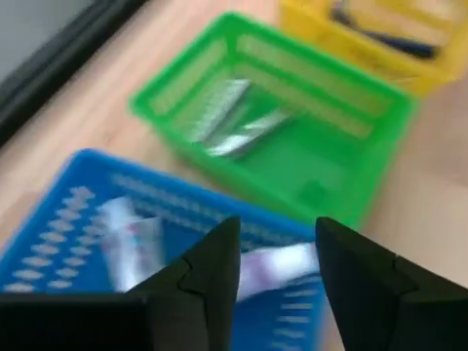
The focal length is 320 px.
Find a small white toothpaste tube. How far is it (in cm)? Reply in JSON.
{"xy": [133, 238], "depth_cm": 19.8}
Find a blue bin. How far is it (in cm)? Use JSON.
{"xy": [50, 262], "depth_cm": 16.8}
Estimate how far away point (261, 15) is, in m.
0.305
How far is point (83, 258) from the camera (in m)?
0.191
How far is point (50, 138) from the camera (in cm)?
23.7
